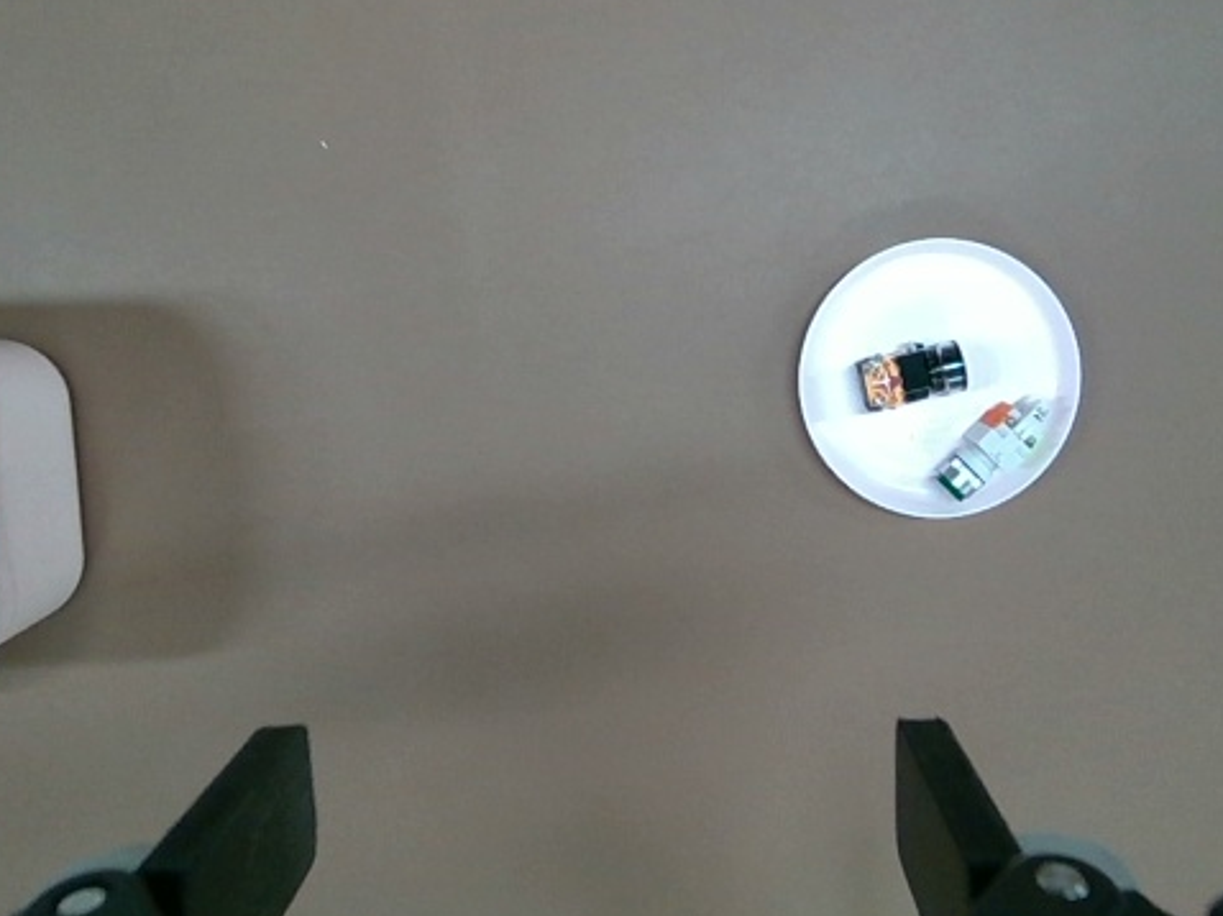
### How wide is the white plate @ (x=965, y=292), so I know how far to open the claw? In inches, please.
7.2 in.

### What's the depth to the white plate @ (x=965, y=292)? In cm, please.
65.7 cm.

